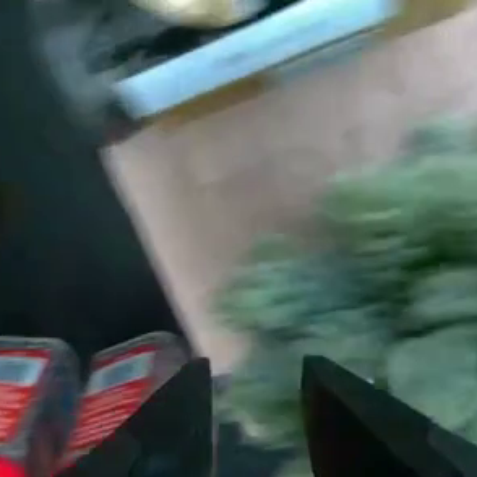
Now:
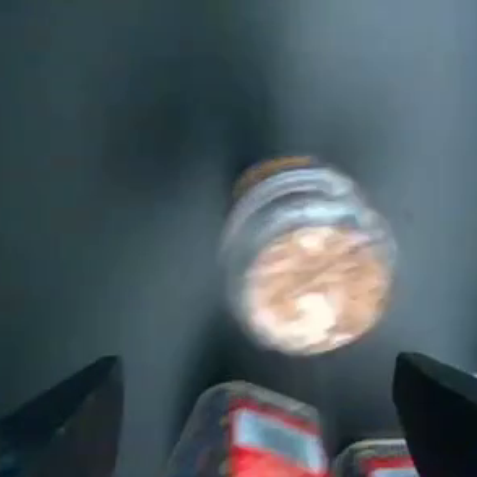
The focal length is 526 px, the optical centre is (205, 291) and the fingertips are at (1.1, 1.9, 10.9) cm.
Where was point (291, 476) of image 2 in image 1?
[2, 392]
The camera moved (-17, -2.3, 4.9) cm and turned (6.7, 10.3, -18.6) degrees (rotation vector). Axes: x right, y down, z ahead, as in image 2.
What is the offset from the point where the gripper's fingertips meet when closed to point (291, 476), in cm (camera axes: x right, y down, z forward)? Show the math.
Same point in image 1: (2, 392)
Lens distortion: small
Without the rotation = (2, 392) rotated by (-6.7, -10.3, 18.6) degrees = (-157, 374)
Disparity in x = -157 − 291 = -448 px
Pixels from centre = -157 − 205 = -362 px
Depth = (focal length × move right − pixels from centre × move ahead) / disparity = (526 × (-17) − (-362) × 4.9) / (-448) = (-8942 − (-1773.8)) / (-448) = -7168.2 / (-448) = 16.0 cm
Right of the camera = (x − centre x) × depth / focal length = (291 − 205) × 16.0 / 526 = 2.6 cm
Down from the camera = (y − centre y) × depth / focal length = (476 − 291) × 16.0 / 526 = 5.6 cm
Offset = (right, down, depth) − fingertips = (2.6, 5.6, 16.0) − (1.1, 1.9, 10.9) = (1.5, 3.7, 5.1) cm
Between the fingers? no
